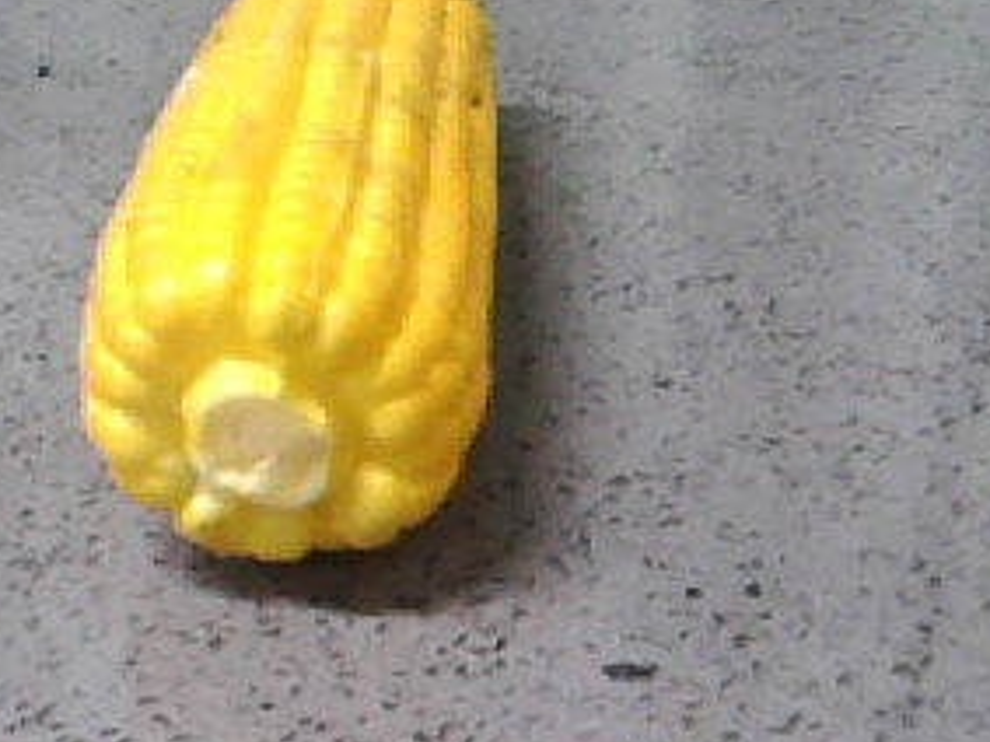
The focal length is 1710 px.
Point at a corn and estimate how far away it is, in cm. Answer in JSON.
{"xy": [295, 229], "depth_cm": 19.8}
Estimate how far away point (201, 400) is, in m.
0.196
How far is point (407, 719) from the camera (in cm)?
19.9
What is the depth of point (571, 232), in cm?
29.7
